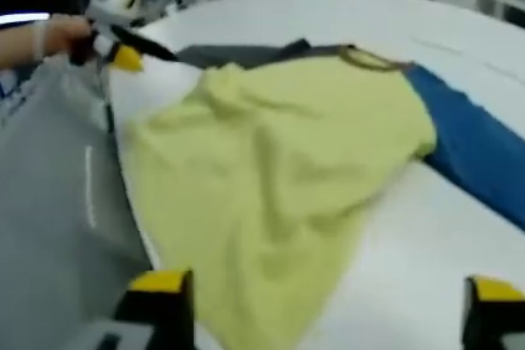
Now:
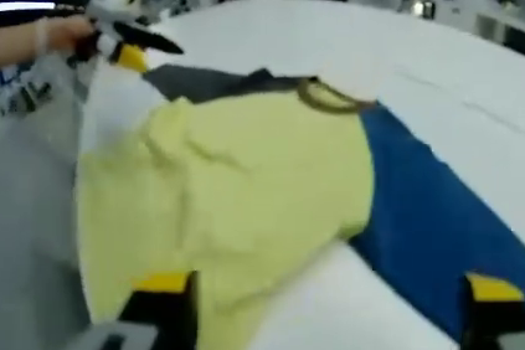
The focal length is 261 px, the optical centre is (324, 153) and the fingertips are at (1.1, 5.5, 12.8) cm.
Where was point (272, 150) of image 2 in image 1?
[335, 98]
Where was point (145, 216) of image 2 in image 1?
[219, 160]
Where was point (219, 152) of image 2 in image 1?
[283, 102]
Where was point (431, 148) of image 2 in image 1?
[468, 95]
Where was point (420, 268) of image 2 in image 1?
[484, 179]
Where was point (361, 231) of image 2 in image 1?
[432, 152]
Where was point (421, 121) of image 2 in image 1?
[452, 76]
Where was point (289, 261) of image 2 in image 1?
[376, 178]
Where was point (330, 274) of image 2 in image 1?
[416, 185]
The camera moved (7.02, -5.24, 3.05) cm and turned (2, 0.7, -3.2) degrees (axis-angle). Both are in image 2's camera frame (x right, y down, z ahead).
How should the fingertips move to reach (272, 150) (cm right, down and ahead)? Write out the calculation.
In image 1: (335, 98)
Lens distortion: small
With the camera's turn undone = (335, 98) rotated by (-2, -0.7, 3.2) degrees = (335, 108)
Parallax in x = 335 - 272 = 63 px
Pixels from centre = 335 - 324 = 11 px
Depth = (focal length · move right - pixels from centre · move ahead) / parallax = (261 · 7.02 - 11 · 3.05) / 63 = (1832.22 - 33.55) / 63 = 1798.67 / 63 = 28.6 cm
Right of the camera = (x - centre x) · depth / focal length = (272 - 324) · 28.6 / 261 = -5.7 cm
Down from the camera = (y - centre y) · depth / focal length = (150 - 153) · 28.6 / 261 = -0.3 cm
From the fingertips = (right, down, depth) - fingertips = (-5.7, -0.3, 28.6) - (1.1, 5.5, 12.8) = (-6.8, -5.8, 15.8) cm
Would closing now pinch that exact spot? no
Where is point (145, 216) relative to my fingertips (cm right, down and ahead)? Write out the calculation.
In image 1: (219, 160)
Lens distortion: too large to triangulate
Estimated depth ≈ 21.4 cm
Right of the camera ≈ -18.1 cm
Down from the camera ≈ 6.4 cm
From the fingertips = (right, down, depth) - fingertips = (-18.1, 6.4, 21.4) - (1.1, 5.5, 12.8) = (-19.2, 0.9, 8.6) cm
Would closing now pinch that exact spot? no
